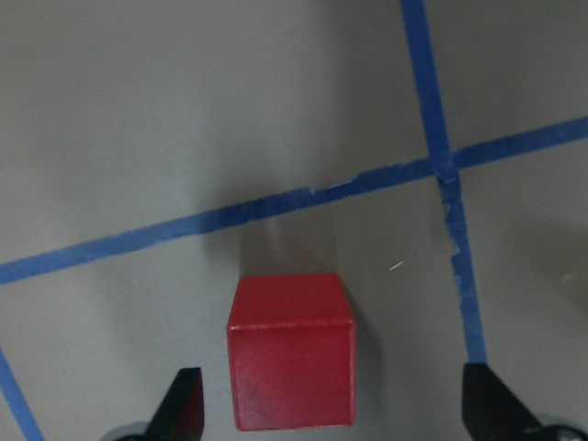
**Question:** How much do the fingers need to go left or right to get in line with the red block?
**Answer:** 1.5 cm left

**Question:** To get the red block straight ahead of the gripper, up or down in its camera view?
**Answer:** up

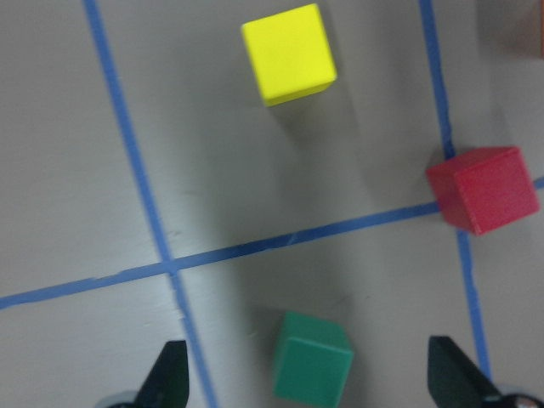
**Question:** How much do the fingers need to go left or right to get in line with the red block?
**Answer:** 12.8 cm right

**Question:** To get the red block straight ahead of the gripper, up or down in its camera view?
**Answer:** up

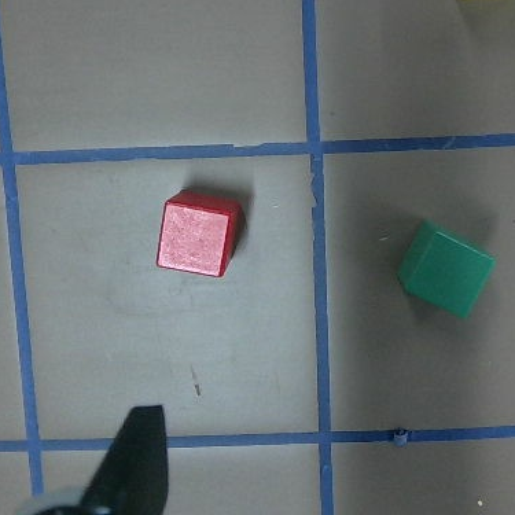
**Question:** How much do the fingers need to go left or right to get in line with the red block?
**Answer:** 8.9 cm left

